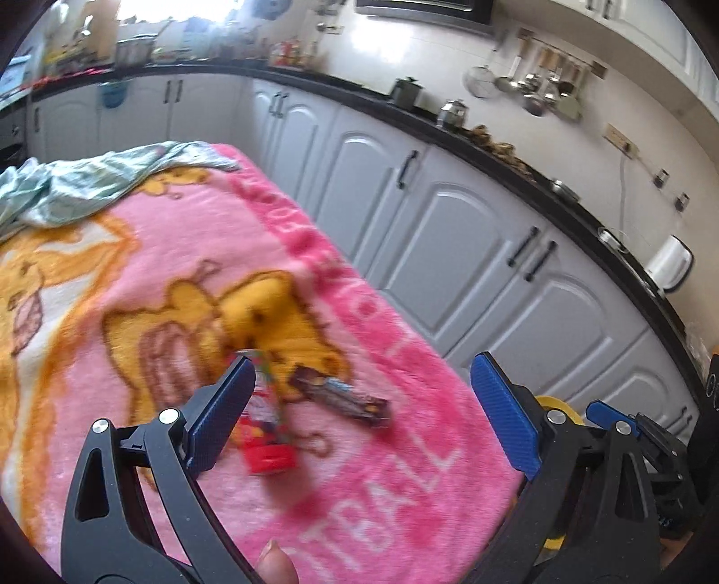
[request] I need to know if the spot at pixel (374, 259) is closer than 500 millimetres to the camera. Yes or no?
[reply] No.
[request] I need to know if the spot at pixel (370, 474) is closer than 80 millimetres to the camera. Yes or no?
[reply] No.
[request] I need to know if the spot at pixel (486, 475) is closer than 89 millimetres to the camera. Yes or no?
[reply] No.
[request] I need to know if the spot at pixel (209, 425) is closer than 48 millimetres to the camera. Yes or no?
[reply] No.
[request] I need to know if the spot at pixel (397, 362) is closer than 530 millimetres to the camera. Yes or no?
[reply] Yes.
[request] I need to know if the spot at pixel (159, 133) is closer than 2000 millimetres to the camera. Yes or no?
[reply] Yes.
